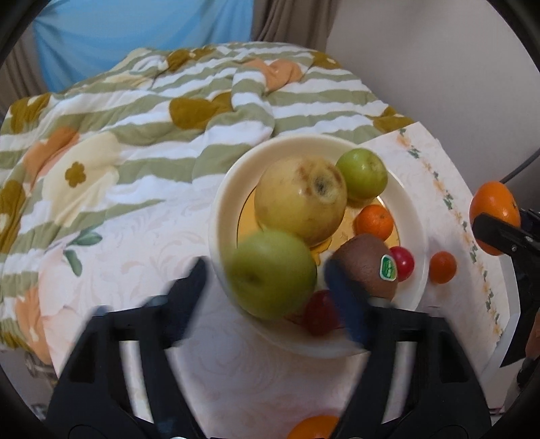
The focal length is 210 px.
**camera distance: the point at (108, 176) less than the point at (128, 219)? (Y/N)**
N

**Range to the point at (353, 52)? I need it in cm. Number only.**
82.0

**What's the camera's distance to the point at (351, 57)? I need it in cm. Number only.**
85.1

